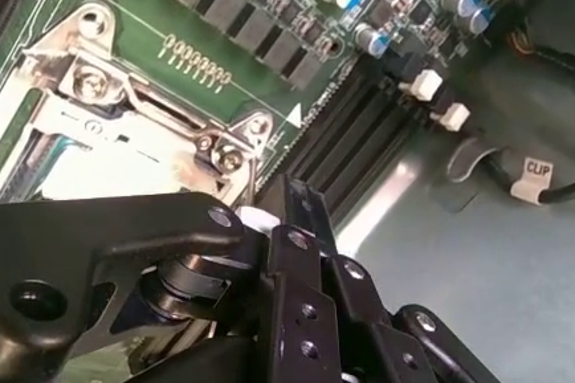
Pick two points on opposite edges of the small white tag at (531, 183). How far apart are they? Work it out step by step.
True span ≈ 1.4 cm
Edge pixels: (523, 201), (543, 160)
Span in pixels = √((543 − 523)² + (201 − 160)²) = 46 px
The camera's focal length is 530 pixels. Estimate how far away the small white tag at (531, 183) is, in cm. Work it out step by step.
Distance = focal length × true span / span in pixels = 530 × 1.4 / 46 = 16.1 cm
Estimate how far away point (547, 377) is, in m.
0.15
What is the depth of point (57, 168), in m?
0.14
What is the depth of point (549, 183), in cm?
15.8
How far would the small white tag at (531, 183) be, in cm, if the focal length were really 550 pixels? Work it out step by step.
Distance = focal length × true span / span in pixels = 550 × 1.4 / 46 = 16.7 cm
